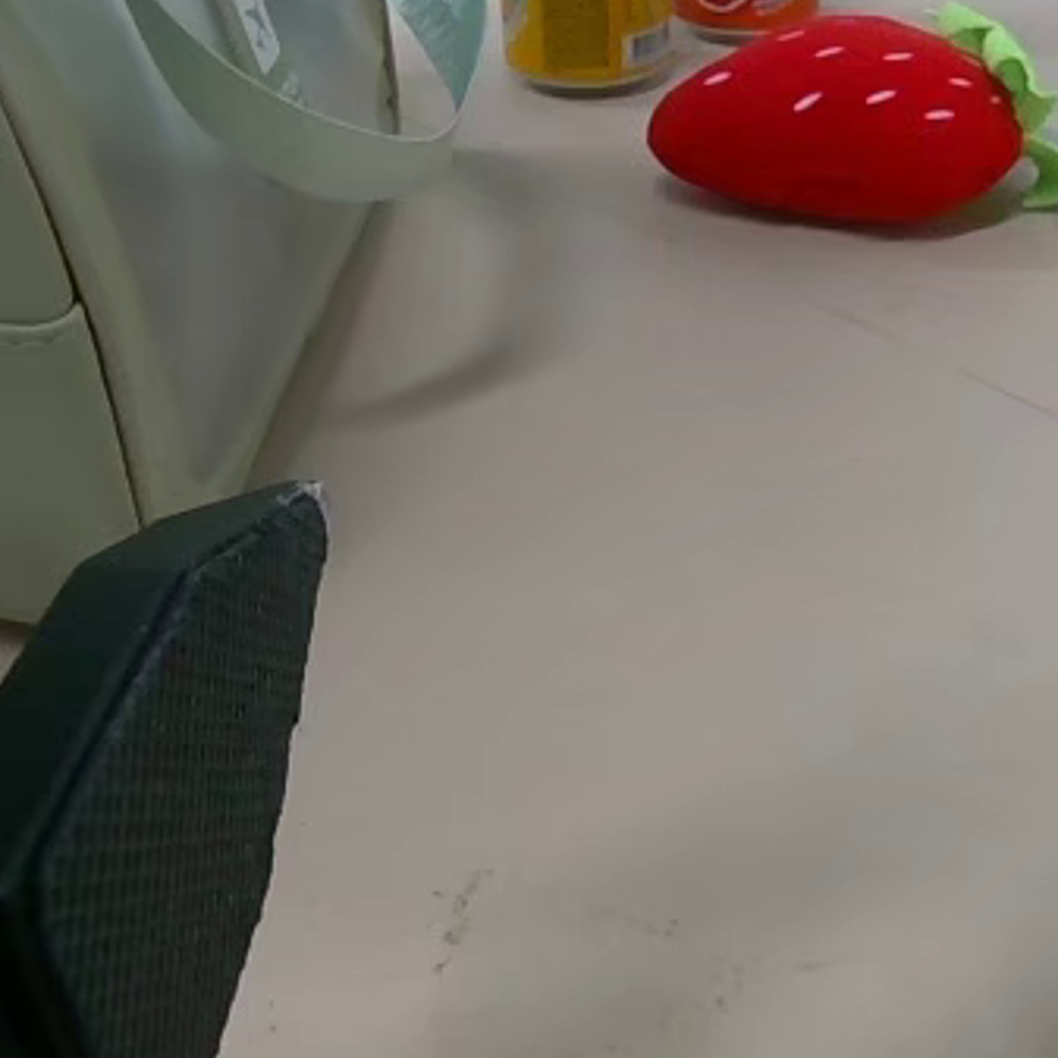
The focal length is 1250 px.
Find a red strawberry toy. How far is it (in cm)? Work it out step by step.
Position in the image: (846, 117)
Endpoints: (651, 140), (1054, 101)
Span in the image = √((1054 - 651)² + (140 - 101)²) = 405 px
Physical span ≈ 11.6 cm
Depth = focal length × physical span / span in the image = 1250 × 11.6 / 405 = 35.8 cm
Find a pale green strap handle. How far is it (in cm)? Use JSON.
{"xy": [315, 155], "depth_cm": 22.2}
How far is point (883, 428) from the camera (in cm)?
26.9
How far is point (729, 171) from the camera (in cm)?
35.5
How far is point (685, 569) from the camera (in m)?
0.234
